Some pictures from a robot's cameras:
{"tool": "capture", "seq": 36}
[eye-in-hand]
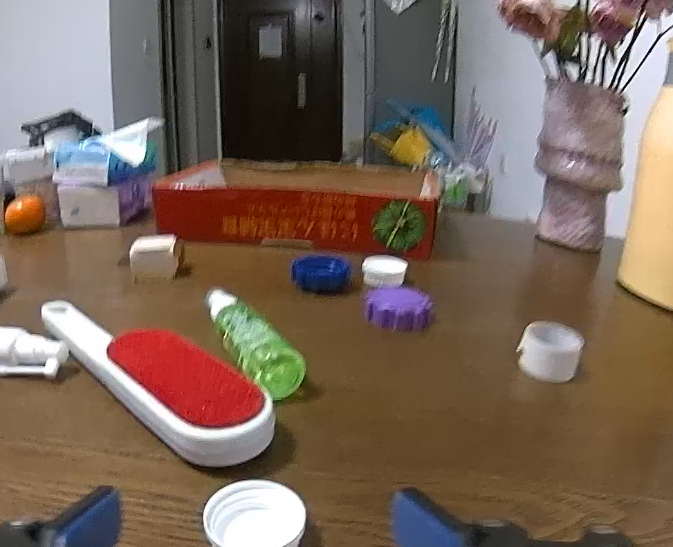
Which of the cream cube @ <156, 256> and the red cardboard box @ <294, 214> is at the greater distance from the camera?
red cardboard box
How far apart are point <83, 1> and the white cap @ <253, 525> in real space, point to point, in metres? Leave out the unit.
3.190
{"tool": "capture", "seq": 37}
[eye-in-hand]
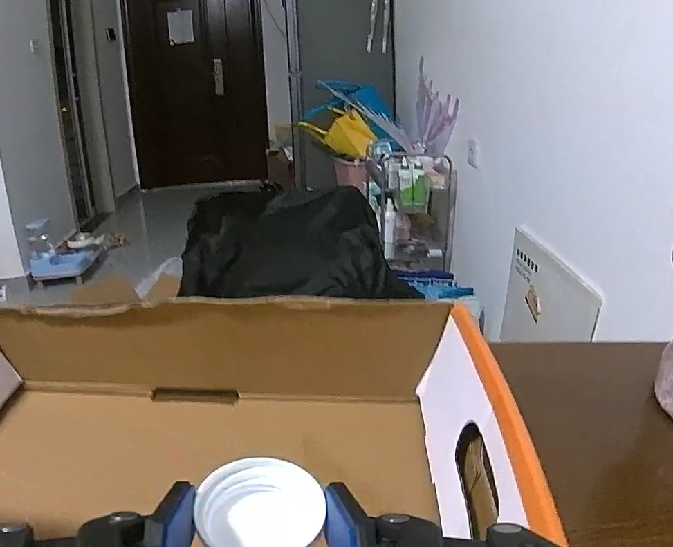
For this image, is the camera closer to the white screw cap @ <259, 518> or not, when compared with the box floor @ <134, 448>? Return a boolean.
True
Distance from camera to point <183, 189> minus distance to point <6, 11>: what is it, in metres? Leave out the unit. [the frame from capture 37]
2.228
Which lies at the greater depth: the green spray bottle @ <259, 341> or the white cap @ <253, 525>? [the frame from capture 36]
green spray bottle
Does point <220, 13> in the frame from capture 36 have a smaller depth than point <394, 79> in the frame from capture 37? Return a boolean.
False
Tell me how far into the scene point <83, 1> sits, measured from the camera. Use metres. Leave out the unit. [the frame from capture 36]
2.468
